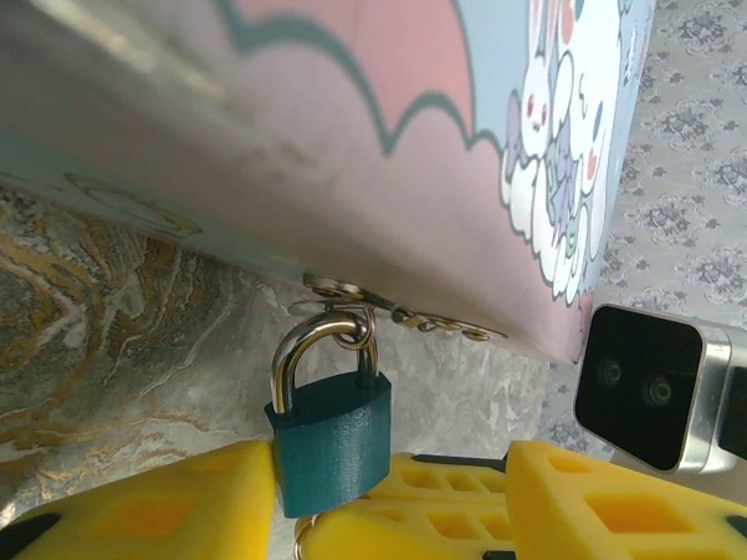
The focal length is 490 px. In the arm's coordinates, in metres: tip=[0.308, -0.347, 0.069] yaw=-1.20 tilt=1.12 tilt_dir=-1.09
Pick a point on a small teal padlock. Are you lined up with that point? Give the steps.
Small teal padlock: at (331, 442)
Where the gripper would land if lowered straight down: (190, 395)
Gap right in the image ≈ -0.005 m, after correcting for the viewing angle (in raw pixels, the point is right of the landing spot)
Gap up in the image ≈ 0.005 m, after correcting for the viewing angle (in raw pixels, the point is below the landing spot)
Image right, in the arm's axes = (cos(yaw), sin(yaw)) = (cos(-1.20), sin(-1.20)) = (0.362, -0.932)
Image up, in the arm's axes = (-sin(yaw), cos(yaw)) = (0.932, 0.362)
Move = gap right · image right + gap up · image up = -0.005 · (0.362, -0.932) + 0.005 · (0.932, 0.362) = (0.003, 0.006) m
Goal = tip + move = (0.308, -0.347) + (0.003, 0.006) = (0.311, -0.341) m
Length of the move = √(0.003² + 0.006²) = 0.007 m
Lined up (within 0.02 m)? 0.007 < 0.02, so yes
